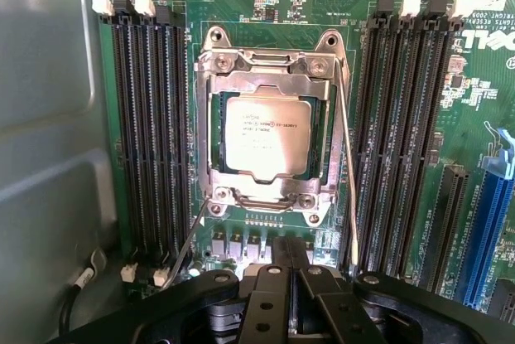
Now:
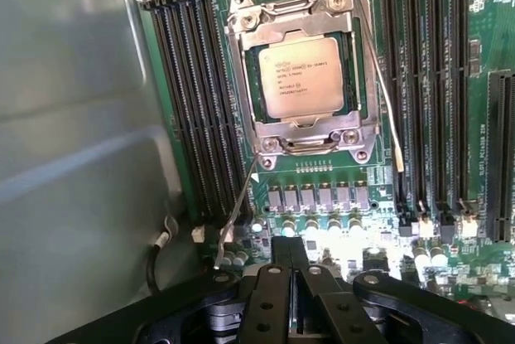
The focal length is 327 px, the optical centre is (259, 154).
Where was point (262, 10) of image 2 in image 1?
[239, 56]
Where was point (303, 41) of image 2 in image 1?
[276, 99]
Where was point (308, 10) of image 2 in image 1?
[287, 68]
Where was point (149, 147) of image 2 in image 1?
[86, 173]
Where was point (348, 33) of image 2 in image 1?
[324, 101]
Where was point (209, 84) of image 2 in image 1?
[166, 117]
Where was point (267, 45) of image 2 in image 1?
[238, 93]
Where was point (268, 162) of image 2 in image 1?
[217, 208]
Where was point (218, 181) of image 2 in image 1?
[160, 219]
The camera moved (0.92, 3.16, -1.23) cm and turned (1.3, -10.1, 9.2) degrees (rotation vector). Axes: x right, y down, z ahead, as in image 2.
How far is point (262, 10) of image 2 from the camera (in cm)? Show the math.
Same point in image 1: (239, 56)
Lens distortion: small
Without the rotation = (239, 56) rotated by (-1.3, 10.1, -9.2) degrees = (282, 64)
Disparity in y = 64 − 10 = 54 px
Pixels from centre = 64 − 154 = -90 px
Depth = (focal length × move down − pixels from centre × move ahead) / disparity = (327 × 3.16 − (-90) × (-1.23)) / 54 = (1033.32 − 110.7) / 54 = 922.62 / 54 = 17.1 cm
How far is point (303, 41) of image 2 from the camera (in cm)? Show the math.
Same point in image 1: (276, 99)
Lens distortion: small
Without the rotation = (276, 99) rotated by (-1.3, 10.1, -9.2) degrees = (326, 99)
Disparity in y = 99 − 41 = 58 px
Pixels from centre = 99 − 154 = -55 px
Depth = (focal length × move down − pixels from centre × move ahead) / disparity = (327 × 3.16 − (-55) × (-1.23)) / 58 = (1033.32 − 67.65) / 58 = 965.67 / 58 = 16.6 cm
